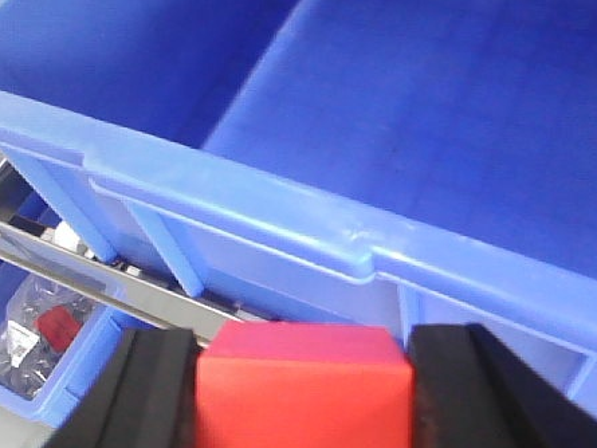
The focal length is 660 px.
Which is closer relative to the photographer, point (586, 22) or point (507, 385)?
point (507, 385)

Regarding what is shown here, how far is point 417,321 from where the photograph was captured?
0.278m

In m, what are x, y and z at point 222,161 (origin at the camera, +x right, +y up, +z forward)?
(-0.029, 0.024, 0.253)

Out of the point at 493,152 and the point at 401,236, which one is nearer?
the point at 401,236

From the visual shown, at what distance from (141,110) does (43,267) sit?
0.137m

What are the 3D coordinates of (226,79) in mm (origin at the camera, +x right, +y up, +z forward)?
(-55, 110, 503)

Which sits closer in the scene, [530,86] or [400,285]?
[400,285]

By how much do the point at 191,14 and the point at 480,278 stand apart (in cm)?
32.3

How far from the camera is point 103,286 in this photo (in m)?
0.442

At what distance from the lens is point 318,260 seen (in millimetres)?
231

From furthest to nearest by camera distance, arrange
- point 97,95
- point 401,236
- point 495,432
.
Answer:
point 97,95
point 401,236
point 495,432

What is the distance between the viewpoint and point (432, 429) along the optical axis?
0.090 m

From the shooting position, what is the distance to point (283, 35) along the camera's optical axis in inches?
20.53

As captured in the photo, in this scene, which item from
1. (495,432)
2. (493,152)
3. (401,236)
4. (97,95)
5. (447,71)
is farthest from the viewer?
(447,71)

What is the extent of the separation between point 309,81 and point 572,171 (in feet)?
0.638

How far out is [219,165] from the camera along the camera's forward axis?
0.251 metres

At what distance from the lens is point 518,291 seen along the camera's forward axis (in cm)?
20.5

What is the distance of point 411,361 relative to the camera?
10.4 centimetres

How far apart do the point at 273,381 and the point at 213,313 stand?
0.943 ft

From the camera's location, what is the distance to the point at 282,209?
0.773 feet

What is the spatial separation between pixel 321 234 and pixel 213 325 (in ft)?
0.613

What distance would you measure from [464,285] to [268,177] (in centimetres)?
8.0

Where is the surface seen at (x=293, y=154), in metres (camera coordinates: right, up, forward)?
(-0.004, 0.048, 0.459)
